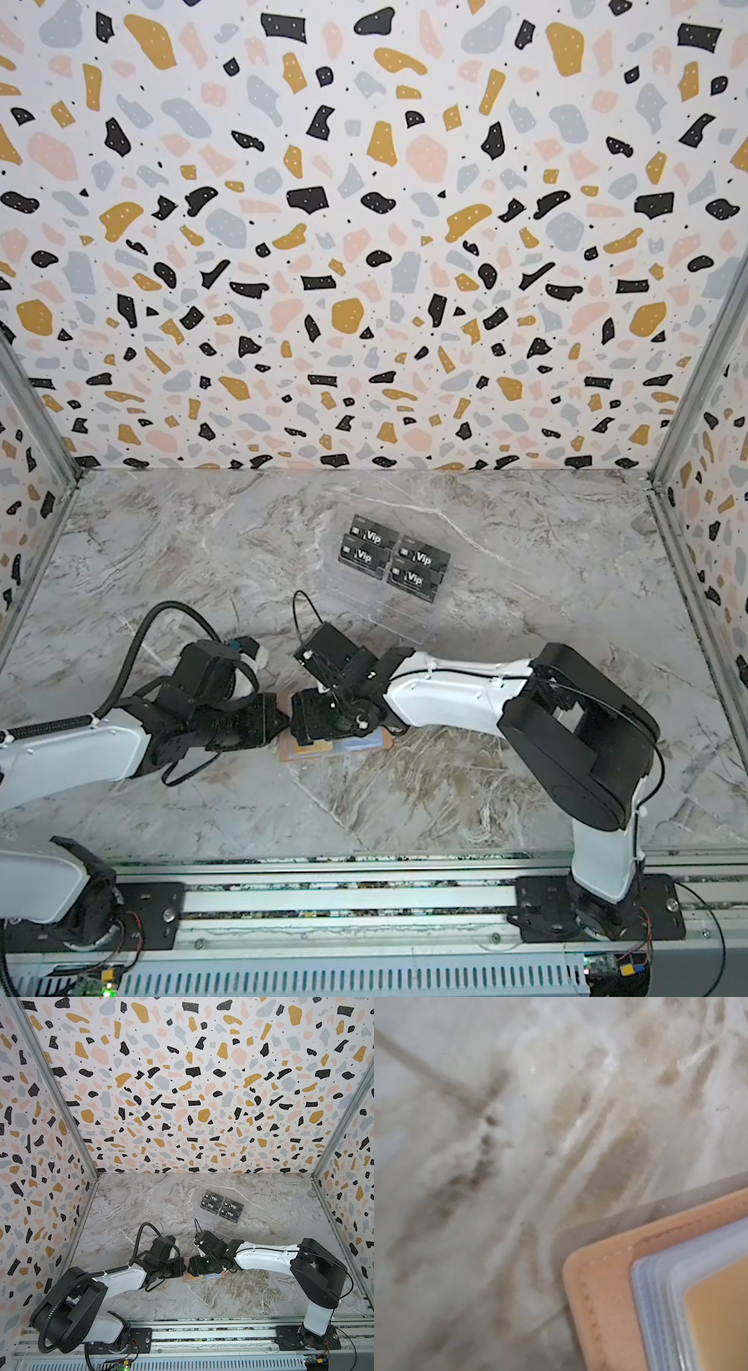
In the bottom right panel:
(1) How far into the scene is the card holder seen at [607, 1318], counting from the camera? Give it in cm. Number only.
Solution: 8.7
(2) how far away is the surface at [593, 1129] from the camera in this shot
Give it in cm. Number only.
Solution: 9.2
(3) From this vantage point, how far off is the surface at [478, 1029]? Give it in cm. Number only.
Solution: 8.6
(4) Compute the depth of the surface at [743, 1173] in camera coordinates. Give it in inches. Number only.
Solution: 4.1
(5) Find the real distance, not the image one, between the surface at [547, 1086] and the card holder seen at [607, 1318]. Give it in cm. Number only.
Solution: 4.8
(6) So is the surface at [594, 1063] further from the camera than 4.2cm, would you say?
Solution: yes
